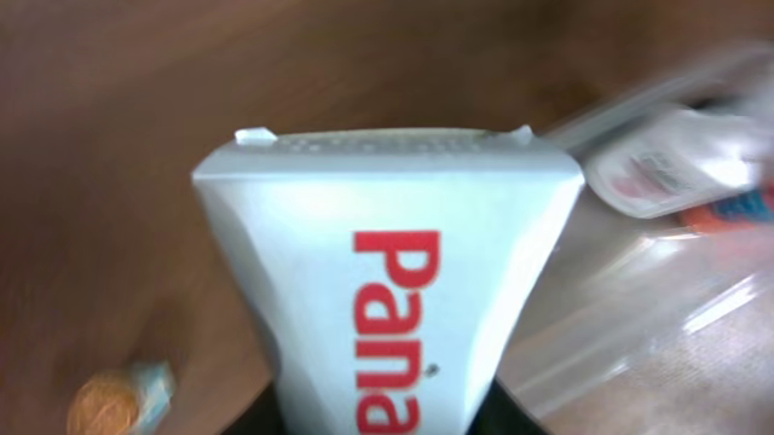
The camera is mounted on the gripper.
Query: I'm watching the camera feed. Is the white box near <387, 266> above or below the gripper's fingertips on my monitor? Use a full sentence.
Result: In the picture, the white box near <387, 266> is above the gripper's fingertips.
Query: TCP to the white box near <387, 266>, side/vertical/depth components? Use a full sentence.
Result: The three-part move needed to put the fingertips on the white box near <387, 266> is 0.0 in right, 1.7 in up and 1.0 in back.
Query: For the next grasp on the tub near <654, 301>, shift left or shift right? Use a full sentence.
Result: Relative to the end effector, the tub near <654, 301> falls on the right.
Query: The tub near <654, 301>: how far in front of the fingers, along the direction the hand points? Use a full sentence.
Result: The along-axis distance from the fingertips to the tub near <654, 301> works out to 7.3 in.
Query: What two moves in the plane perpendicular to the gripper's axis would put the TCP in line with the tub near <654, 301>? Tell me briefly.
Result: You'd move 8.6 in right and 5.1 in down.
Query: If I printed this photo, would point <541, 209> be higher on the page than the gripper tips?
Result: Yes.
